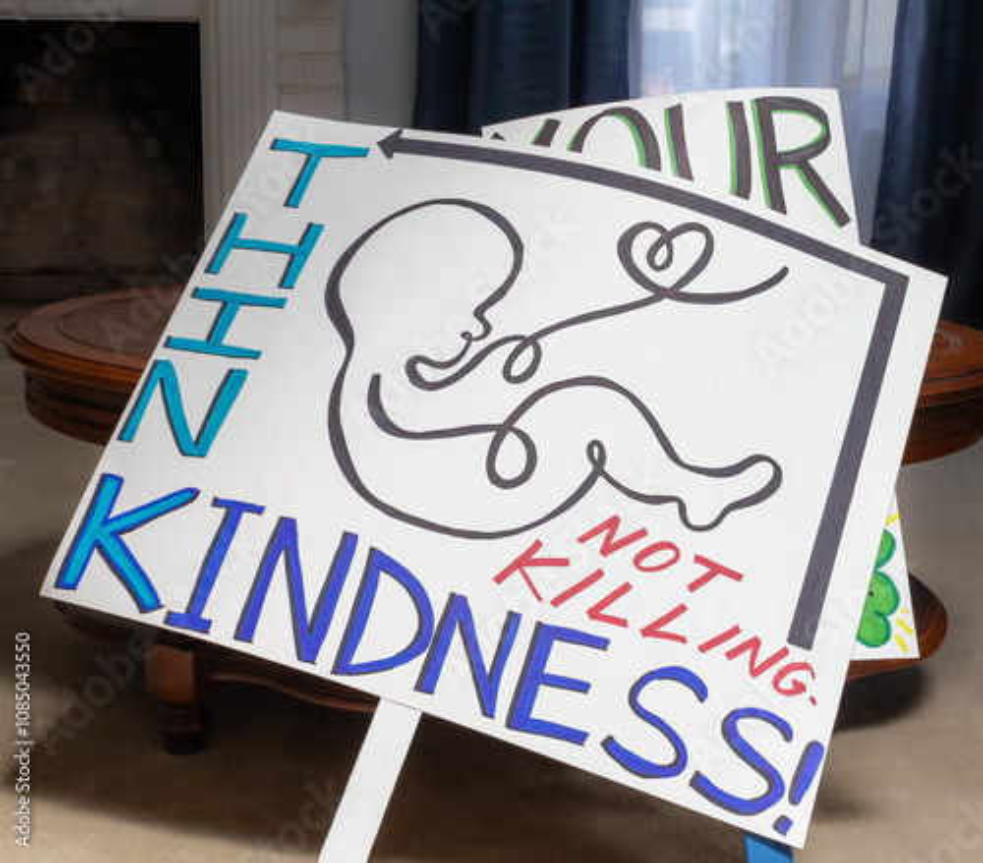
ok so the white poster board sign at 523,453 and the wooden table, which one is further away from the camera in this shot the wooden table
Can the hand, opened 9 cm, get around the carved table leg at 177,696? yep
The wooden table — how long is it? 112 cm
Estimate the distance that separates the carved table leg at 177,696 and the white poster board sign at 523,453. 67 cm
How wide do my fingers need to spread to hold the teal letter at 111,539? 10 cm
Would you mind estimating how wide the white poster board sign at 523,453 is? 68 cm
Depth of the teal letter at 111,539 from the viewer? 182 cm
